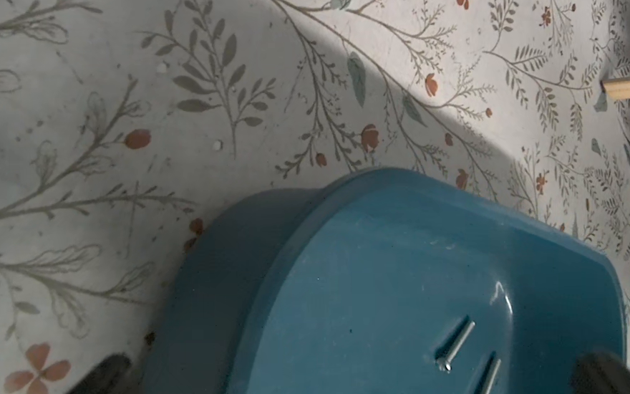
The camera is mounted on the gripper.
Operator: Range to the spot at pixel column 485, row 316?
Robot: 27.6 cm
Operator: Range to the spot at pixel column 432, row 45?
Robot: 24.0 cm
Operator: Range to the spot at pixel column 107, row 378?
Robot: 9.6 cm
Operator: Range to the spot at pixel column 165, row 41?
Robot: 15.4 cm
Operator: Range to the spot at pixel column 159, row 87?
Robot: 15.5 cm
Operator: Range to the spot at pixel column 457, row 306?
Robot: 25.9 cm
